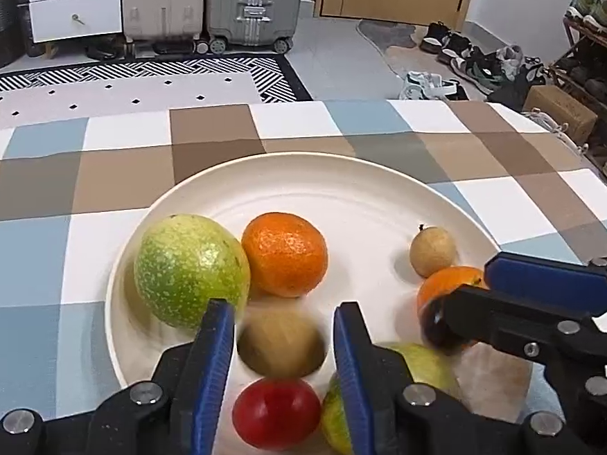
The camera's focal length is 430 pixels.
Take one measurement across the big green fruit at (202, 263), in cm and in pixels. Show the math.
Real size ~ 5.3 cm
Opposite edges: (137, 290), (242, 248)
Apparent size = sqrt((242 - 137)**2 + (290 - 248)**2) = 113 px
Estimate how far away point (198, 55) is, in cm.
169.0
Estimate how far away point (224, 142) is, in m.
0.340
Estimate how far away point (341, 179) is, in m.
0.288
